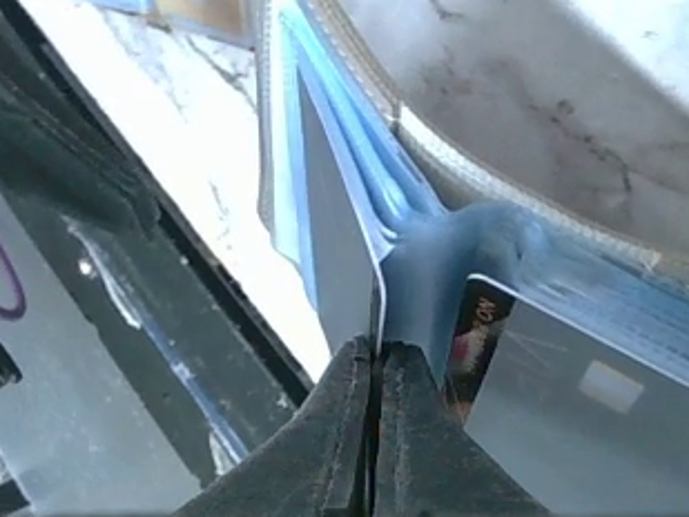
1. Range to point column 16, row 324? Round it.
Close to 24 inches.
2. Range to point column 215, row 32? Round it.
Close to 11 inches.
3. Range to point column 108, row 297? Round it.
Close to 18 inches.
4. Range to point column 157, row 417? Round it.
Close to 18 inches.
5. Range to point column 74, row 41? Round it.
Close to 15 inches.
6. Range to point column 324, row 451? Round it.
Close to 4 inches.
